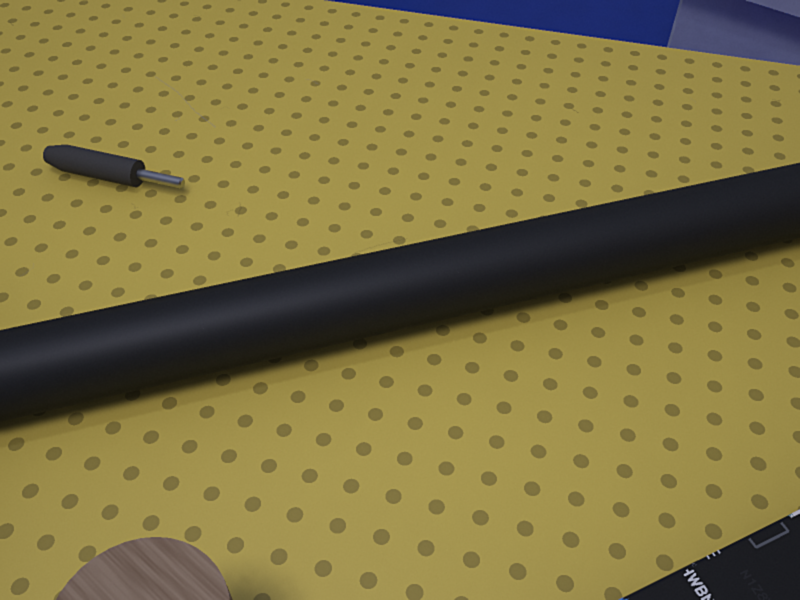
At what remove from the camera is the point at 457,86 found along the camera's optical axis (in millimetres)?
333

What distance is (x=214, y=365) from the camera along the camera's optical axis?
0.731 feet

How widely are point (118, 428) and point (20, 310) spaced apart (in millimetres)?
60

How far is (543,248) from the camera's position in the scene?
0.777 ft

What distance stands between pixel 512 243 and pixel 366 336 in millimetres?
51

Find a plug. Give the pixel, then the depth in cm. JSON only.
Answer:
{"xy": [105, 166], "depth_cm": 28.5}

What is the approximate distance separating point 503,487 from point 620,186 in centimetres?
13.2

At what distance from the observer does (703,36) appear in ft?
4.251

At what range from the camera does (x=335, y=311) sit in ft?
0.738

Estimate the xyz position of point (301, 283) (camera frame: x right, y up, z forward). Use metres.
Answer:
(-0.028, 0.005, 0.225)

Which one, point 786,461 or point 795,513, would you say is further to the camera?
point 786,461

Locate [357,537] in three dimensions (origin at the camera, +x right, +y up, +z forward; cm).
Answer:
(-1.1, -6.0, 20.2)

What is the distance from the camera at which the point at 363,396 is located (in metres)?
0.231

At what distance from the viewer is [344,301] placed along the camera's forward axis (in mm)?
225

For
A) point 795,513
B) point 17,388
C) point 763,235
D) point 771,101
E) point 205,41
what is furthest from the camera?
point 205,41

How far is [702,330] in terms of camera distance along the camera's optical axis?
247 mm

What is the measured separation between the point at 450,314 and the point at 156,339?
0.275ft

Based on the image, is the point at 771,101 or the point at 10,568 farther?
the point at 771,101
